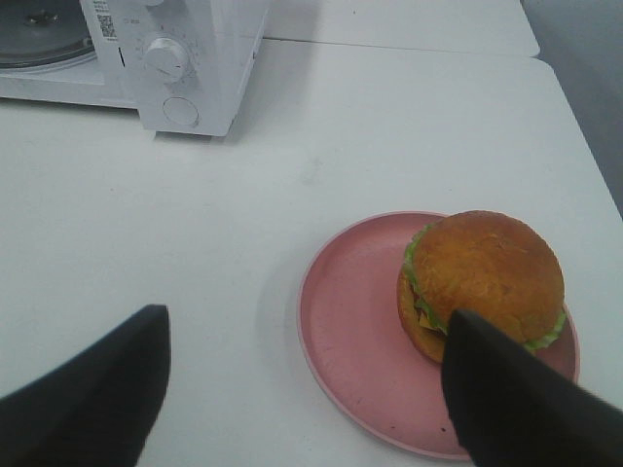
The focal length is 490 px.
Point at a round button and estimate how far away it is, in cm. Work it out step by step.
Pixel: (180, 111)
Edges: (164, 111), (198, 111)
Size in the image = 198 - 164 = 34 px
Real size ≈ 3.6 cm
Distance from the camera = focal length * real size / size in the image = 490 * 3.6 / 34 = 51.9 cm
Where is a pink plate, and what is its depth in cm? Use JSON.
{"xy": [364, 362], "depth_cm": 37.3}
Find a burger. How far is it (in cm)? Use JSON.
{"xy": [479, 262], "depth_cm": 31.4}
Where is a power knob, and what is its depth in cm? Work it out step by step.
Pixel: (167, 60)
Edges: (144, 60), (189, 60)
Size in the image = 189 - 144 = 45 px
Real size ≈ 3.9 cm
Distance from the camera = focal length * real size / size in the image = 490 * 3.9 / 45 = 42.5 cm
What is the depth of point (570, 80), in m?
0.832
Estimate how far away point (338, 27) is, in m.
0.703
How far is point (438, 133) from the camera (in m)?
0.556
